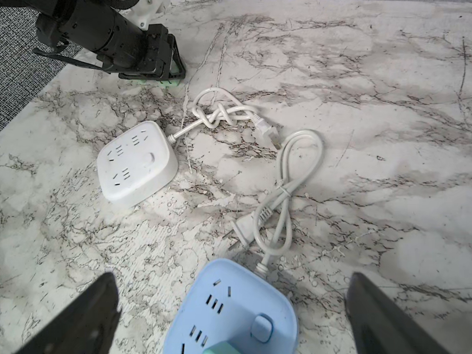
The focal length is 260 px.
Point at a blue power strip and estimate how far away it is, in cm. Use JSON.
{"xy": [235, 303], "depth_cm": 22.3}
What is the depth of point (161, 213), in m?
0.33
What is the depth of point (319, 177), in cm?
30.0
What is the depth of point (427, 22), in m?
0.39
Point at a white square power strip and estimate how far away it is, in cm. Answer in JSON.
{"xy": [136, 164], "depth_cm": 34.2}
